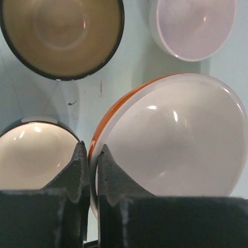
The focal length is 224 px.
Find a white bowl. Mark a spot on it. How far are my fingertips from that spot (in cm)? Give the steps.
Where the fingertips would meet: at (94, 149), depth ~ 14.9 cm
White bowl: at (191, 26), depth ~ 32.4 cm
Forward = object depth - fingertip depth = 32.4 - 14.9 = 17.5 cm
Right of the fingertips ~ 14.2 cm
Down from the fingertips ~ -16.0 cm
Straight-line distance = sqrt(forward**2 + right**2 + down**2) = sqrt(17.5**2 + 14.2**2 + (-16.0)**2) = 27.6 cm
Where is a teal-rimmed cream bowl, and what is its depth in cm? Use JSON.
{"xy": [24, 158], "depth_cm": 31.1}
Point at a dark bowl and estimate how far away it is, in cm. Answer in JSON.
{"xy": [60, 35], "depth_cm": 27.4}
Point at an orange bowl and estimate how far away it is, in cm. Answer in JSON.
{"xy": [181, 140], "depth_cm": 16.9}
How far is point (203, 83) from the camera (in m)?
0.136
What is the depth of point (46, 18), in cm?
26.5
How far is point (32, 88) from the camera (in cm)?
29.5
